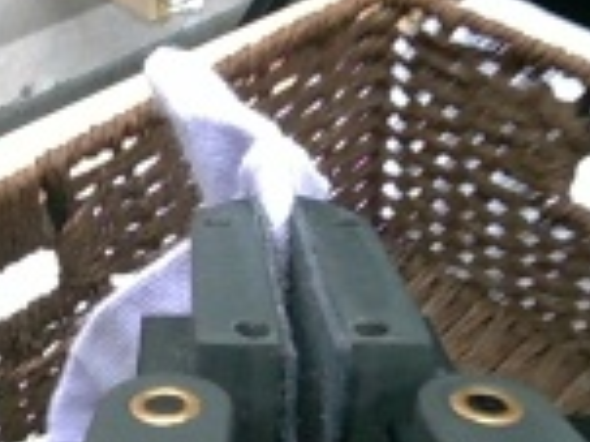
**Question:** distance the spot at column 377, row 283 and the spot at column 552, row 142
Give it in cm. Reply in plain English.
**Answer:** In the real scene, the spot at column 377, row 283 and the spot at column 552, row 142 are separated by 21.5 cm, point to point.

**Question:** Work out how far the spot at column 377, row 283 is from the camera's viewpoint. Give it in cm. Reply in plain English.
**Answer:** The z-distance from the camera to the spot at column 377, row 283 is 9.1 cm.

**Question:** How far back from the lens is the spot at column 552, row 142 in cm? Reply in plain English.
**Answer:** Along the camera's viewing axis, the spot at column 552, row 142 is 28.9 cm out.

